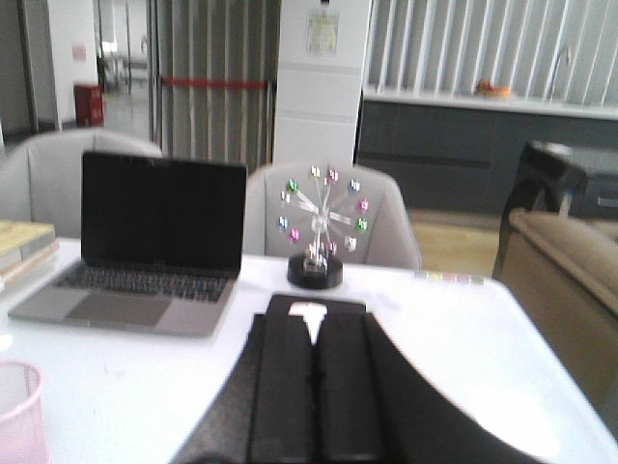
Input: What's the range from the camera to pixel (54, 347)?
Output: The camera is 25.8 inches from pixel (54, 347).
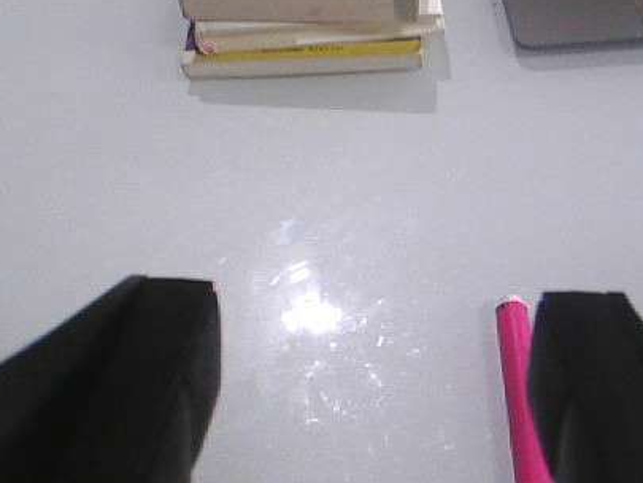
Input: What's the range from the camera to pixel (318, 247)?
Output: The camera is 16.5 inches from pixel (318, 247).
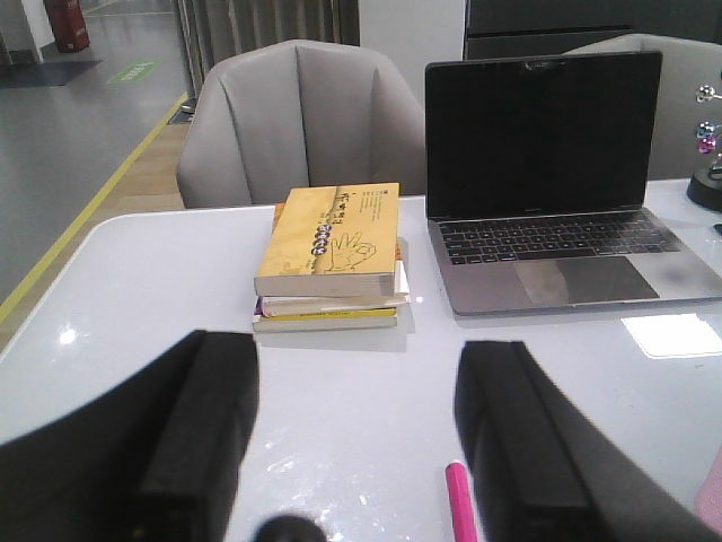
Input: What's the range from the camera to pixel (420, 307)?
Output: The camera is 24.1 inches from pixel (420, 307).
